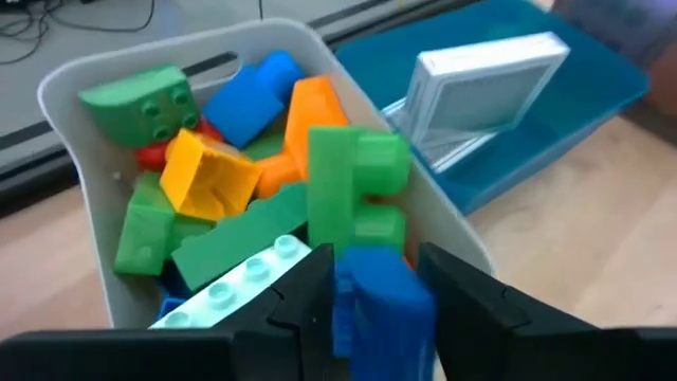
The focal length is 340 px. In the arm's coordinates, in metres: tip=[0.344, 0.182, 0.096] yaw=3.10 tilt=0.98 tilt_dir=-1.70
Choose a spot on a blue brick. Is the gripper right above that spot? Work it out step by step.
Blue brick: at (378, 285)
Going straight down, the gripper lands at: (372, 255)
Offset right in the picture ≈ -0.001 m
Offset up in the picture ≈ -0.014 m
Picture right, in the arm's axes = (cos(yaw), sin(yaw)) = (cos(3.10), sin(3.10)) = (-0.999, 0.042)
Picture up, in the arm's axes = (-sin(yaw), cos(yaw)) = (-0.042, -0.999)
Move = offset right * picture right + offset up * picture up = -0.001 * (-0.999, 0.042) + (-0.014) * (-0.042, -0.999) = (0.002, 0.014) m
Target = tip + move = (0.344, 0.182) + (0.002, 0.014) = (0.346, 0.196) m
Length of the move = sqrt(0.002^2 + 0.014^2) = 0.014 m
Lined up (within 0.02 m)? 0.014 < 0.02, so yes
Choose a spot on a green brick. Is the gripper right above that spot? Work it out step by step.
Green brick: at (354, 191)
Going straight down, the gripper lands at: (372, 255)
Offset right in the picture ≈ -0.002 m
Offset up in the picture ≈ 0.037 m
Picture right, in the arm's axes = (cos(yaw), sin(yaw)) = (cos(3.10), sin(3.10)) = (-0.999, 0.042)
Picture up, in the arm's axes = (-sin(yaw), cos(yaw)) = (-0.042, -0.999)
Move = offset right * picture right + offset up * picture up = -0.002 * (-0.999, 0.042) + 0.037 * (-0.042, -0.999) = (0.000, -0.037) m
Target = tip + move = (0.344, 0.182) + (0.000, -0.037) = (0.344, 0.145) m
Length of the move = sqrt(0.000^2 + (-0.037)^2) = 0.037 m
Lined up (within 0.02 m)? 0.037 >= 0.02, so no
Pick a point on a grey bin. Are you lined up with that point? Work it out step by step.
Grey bin: at (90, 199)
Going straight down, the gripper lands at: (372, 255)
Offset right in the picture ≈ -0.120 m
Offset up in the picture ≈ 0.039 m
Picture right, in the arm's axes = (cos(yaw), sin(yaw)) = (cos(3.10), sin(3.10)) = (-0.999, 0.042)
Picture up, in the arm's axes = (-sin(yaw), cos(yaw)) = (-0.042, -0.999)
Move = offset right * picture right + offset up * picture up = -0.120 * (-0.999, 0.042) + 0.039 * (-0.042, -0.999) = (0.118, -0.044) m
Target = tip + move = (0.344, 0.182) + (0.118, -0.044) = (0.462, 0.138) m
Length of the move = sqrt(0.118^2 + (-0.044)^2) = 0.126 m
Lined up (within 0.02 m)? 0.126 >= 0.02, so no
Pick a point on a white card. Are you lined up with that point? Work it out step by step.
White card: at (481, 90)
Going straight down, the gripper lands at: (372, 255)
Offset right in the picture ≈ 0.077 m
Offset up in the picture ≈ 0.121 m
Picture right, in the arm's axes = (cos(yaw), sin(yaw)) = (cos(3.10), sin(3.10)) = (-0.999, 0.042)
Picture up, in the arm's axes = (-sin(yaw), cos(yaw)) = (-0.042, -0.999)
Move = offset right * picture right + offset up * picture up = 0.077 * (-0.999, 0.042) + 0.121 * (-0.042, -0.999) = (-0.082, -0.118) m
Target = tip + move = (0.344, 0.182) + (-0.082, -0.118) = (0.262, 0.064) m
Length of the move = sqrt((-0.082)^2 + (-0.118)^2) = 0.144 m
Lined up (within 0.02 m)? 0.144 >= 0.02, so no
